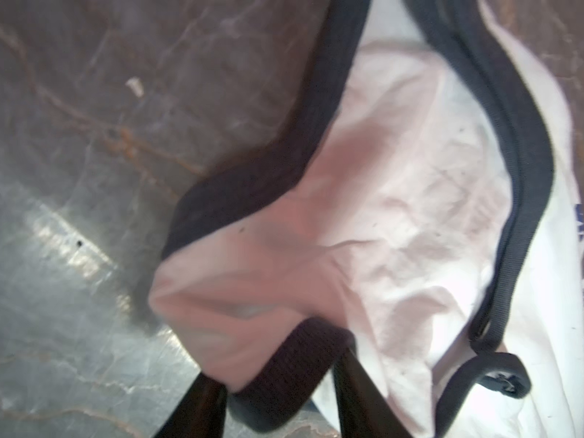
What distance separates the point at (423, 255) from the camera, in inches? 5.2
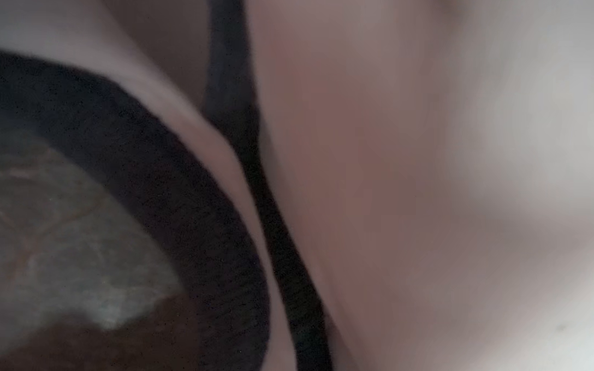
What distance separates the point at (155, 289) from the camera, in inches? 3.7
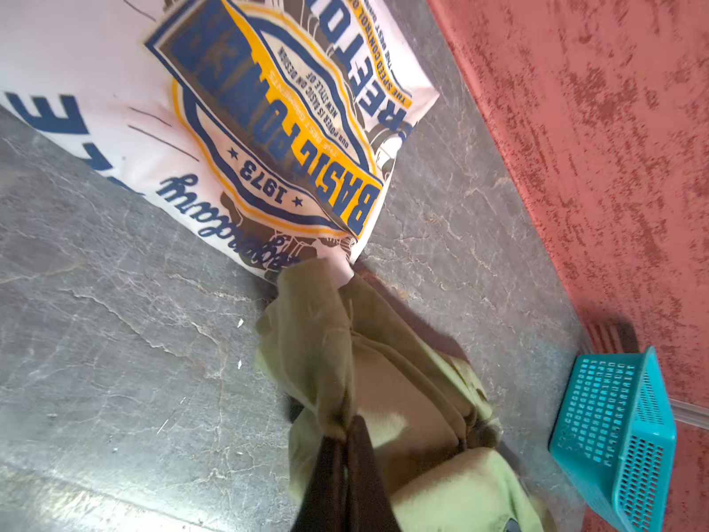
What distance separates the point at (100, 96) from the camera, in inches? 5.4
